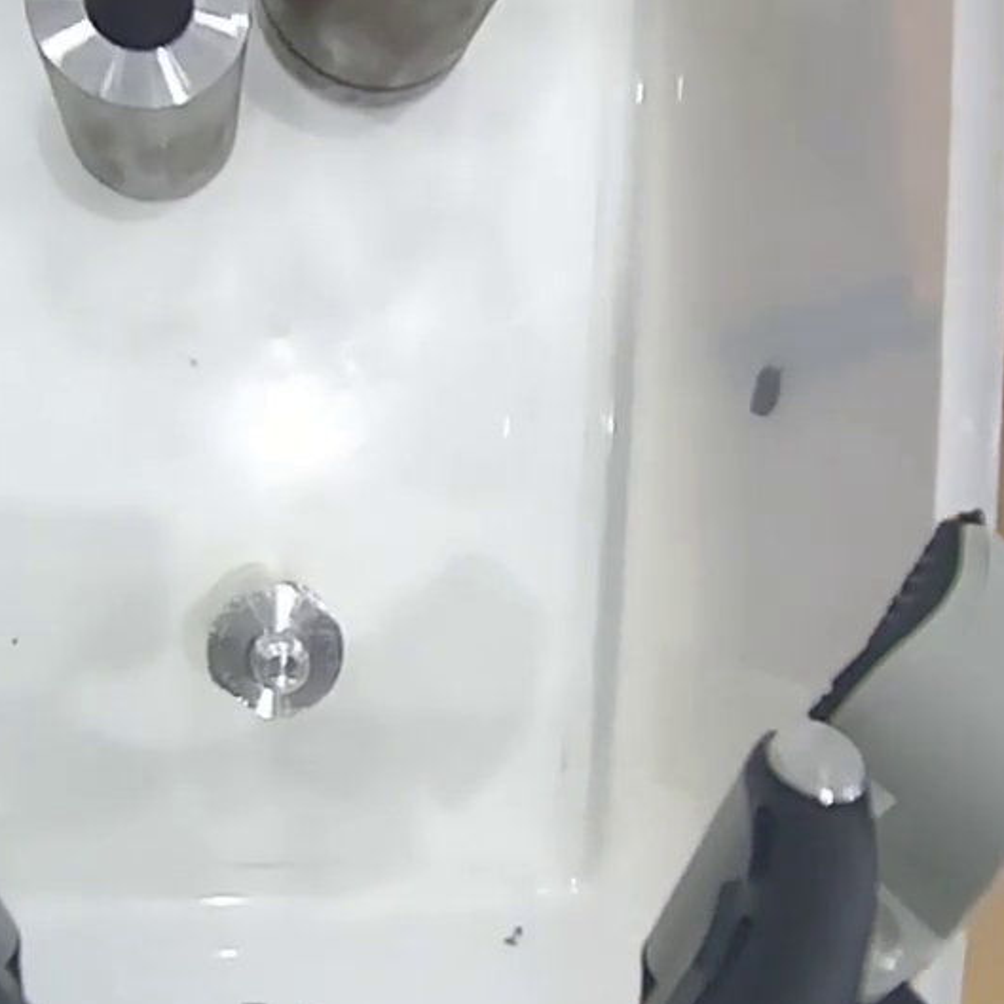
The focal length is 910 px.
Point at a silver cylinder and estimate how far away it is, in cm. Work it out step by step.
Pixel: (135, 44)
Opposite edges: (37, 45), (245, 45)
Size in the image = 245 - 37 = 208 px
Actual size ~ 3.5 cm
Distance = focal length * actual size / size in the image = 910 * 3.5 / 208 = 15.3 cm
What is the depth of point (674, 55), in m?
0.214
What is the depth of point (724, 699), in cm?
18.5
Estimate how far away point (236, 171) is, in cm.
20.6
